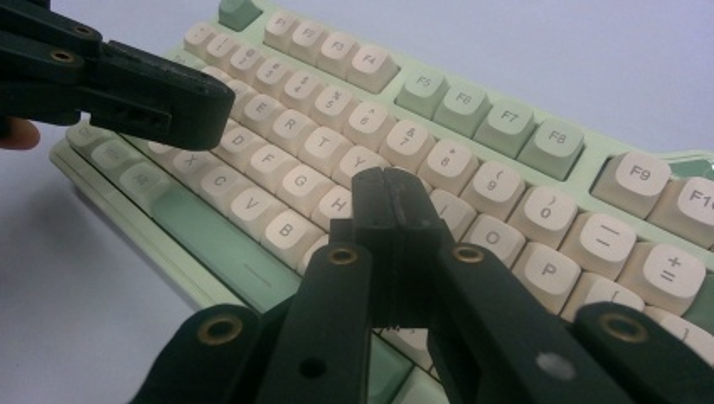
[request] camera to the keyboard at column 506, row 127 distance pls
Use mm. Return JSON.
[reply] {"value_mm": 138}
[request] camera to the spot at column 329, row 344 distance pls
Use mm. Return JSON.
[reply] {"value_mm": 49}
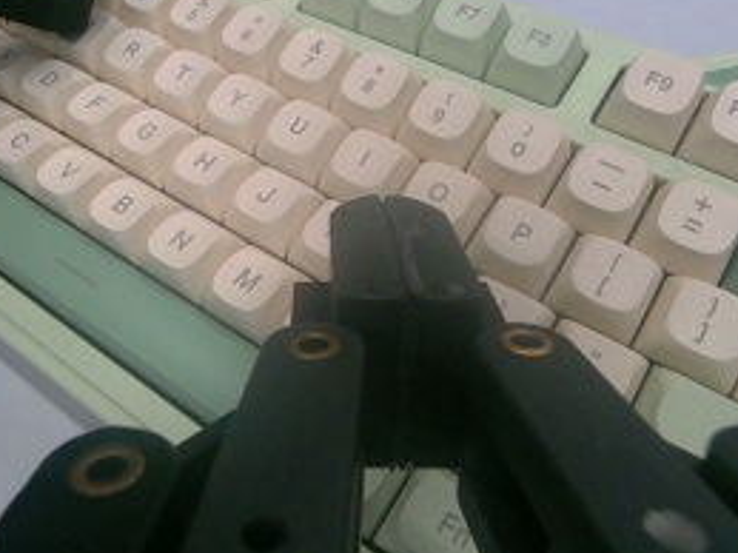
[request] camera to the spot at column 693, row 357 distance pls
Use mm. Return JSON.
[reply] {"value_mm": 115}
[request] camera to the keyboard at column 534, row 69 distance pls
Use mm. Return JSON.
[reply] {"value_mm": 143}
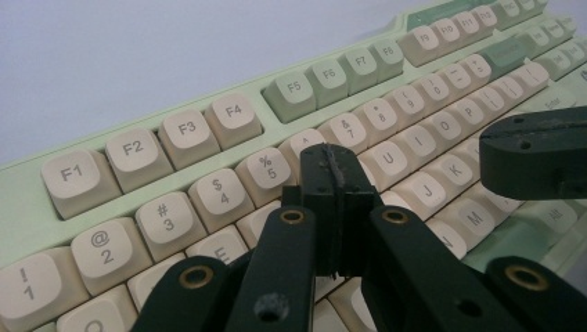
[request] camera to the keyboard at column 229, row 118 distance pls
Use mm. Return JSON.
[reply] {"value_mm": 114}
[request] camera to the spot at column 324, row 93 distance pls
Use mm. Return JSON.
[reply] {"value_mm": 132}
